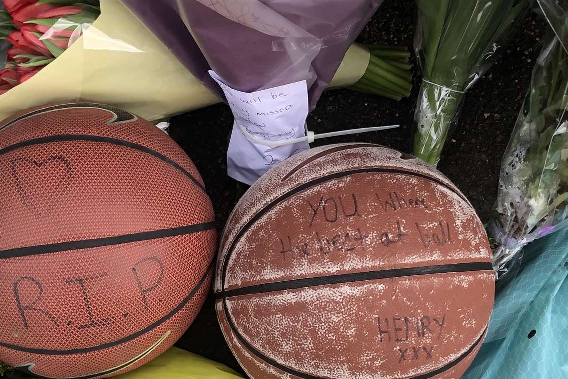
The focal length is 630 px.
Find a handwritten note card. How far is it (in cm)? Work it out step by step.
Pixel: (264, 125)
Edge pixels: (236, 179), (291, 83)
Apparent size = sqrt((291 - 236)^2 + (179 - 83)^2) = 111 px
Physical size: about 10.7 cm
Depth = focal length * physical size / apparent size = 630 * 10.7 / 111 = 60.7 cm
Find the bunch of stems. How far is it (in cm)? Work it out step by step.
Pixel: (386, 73)
Edge pixels: (371, 93), (406, 47)
Apparent size = sqrt((406 - 371)^2 + (93 - 47)^2) = 58 px
Physical size: about 6.5 cm
Depth = focal length * physical size / apparent size = 630 * 6.5 / 58 = 70.6 cm
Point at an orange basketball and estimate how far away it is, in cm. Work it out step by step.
Pixel: (354, 284)
Edge pixels: (251, 189), (457, 378)
Apparent size = sqrt((457 - 251)^2 + (378 - 189)^2) = 280 px
Physical size: about 22.6 cm
Depth = focal length * physical size / apparent size = 630 * 22.6 / 280 = 50.9 cm
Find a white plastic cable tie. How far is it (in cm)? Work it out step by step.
Pixel: (311, 134)
Edge pixels: (245, 137), (398, 125)
Apparent size = sqrt((398 - 245)^2 + (137 - 125)^2) = 153 px
Physical size: about 15.4 cm
Depth = focal length * physical size / apparent size = 630 * 15.4 / 153 = 63.4 cm
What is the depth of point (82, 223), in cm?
49.3
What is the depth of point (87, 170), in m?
0.503
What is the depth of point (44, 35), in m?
0.569
